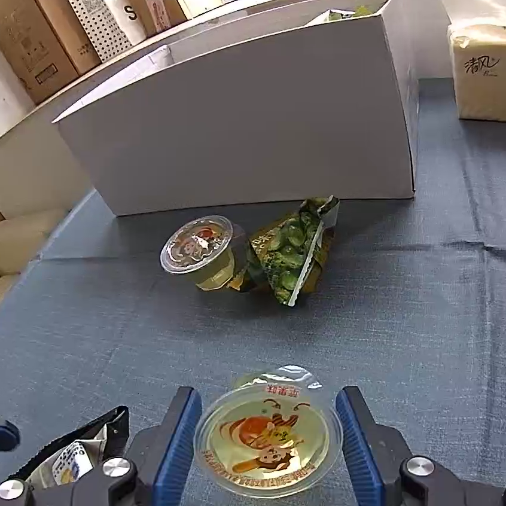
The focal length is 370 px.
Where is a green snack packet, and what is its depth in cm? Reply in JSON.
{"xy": [286, 257], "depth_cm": 18.2}
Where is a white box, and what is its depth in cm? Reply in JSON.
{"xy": [266, 106], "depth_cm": 20.0}
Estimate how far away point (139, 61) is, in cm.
34.1
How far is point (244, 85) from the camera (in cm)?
19.2
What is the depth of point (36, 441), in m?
0.198
